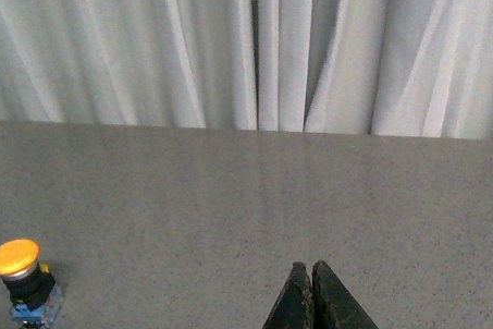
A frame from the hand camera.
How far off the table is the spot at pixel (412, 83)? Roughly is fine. 4 inches
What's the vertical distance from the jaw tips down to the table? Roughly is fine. 9 inches
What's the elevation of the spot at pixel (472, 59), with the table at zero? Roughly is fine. 5 inches
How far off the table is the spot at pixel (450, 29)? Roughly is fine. 7 inches
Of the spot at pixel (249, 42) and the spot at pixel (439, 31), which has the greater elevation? the spot at pixel (439, 31)
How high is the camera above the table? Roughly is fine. 12 inches
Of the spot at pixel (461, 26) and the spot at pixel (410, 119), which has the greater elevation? the spot at pixel (461, 26)
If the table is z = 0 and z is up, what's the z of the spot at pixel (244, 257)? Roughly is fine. 0 inches
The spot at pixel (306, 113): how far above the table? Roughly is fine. 1 inch
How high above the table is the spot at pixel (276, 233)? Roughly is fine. 0 inches
